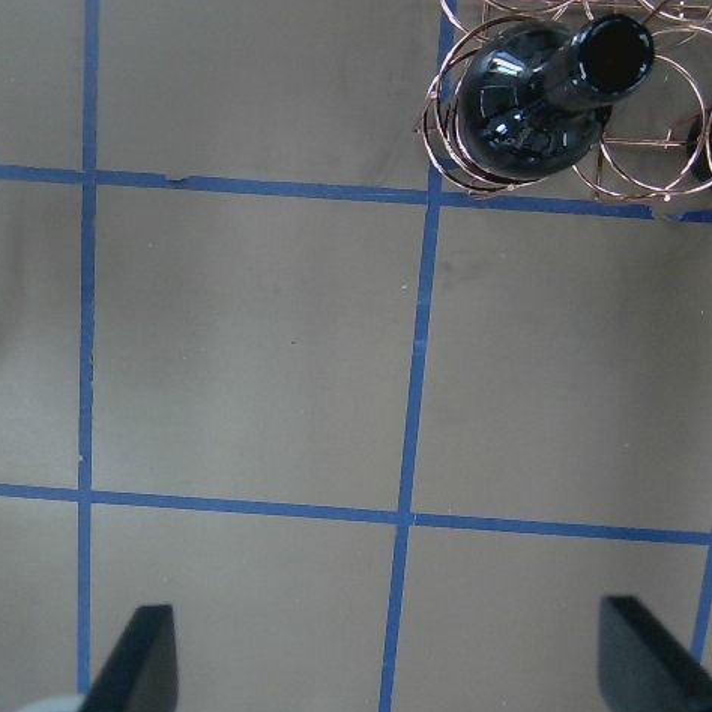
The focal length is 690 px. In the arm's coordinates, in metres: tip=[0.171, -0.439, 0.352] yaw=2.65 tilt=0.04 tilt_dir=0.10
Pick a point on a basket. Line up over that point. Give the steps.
Basket: pixel (666, 141)
Where the gripper would land: (364, 381)
Offset right in the image ≈ 0.210 m
Offset up in the image ≈ 0.166 m
Image right, in the arm's axes = (cos(yaw), sin(yaw)) = (cos(2.65), sin(2.65)) = (-0.882, 0.472)
Image up, in the arm's axes = (-sin(yaw), cos(yaw)) = (-0.472, -0.882)
Move = offset right × image right + offset up × image up = 0.210 × (-0.882, 0.472) + 0.166 × (-0.472, -0.882) = (-0.264, -0.047) m
Goal = tip + move = (0.171, -0.439) + (-0.264, -0.047) = (-0.093, -0.486) m
Distance to move = √((-0.264)² + (-0.047)²) = 0.268 m
Lined up already (within 0.02 m)? 0.268 ≥ 0.02, so no
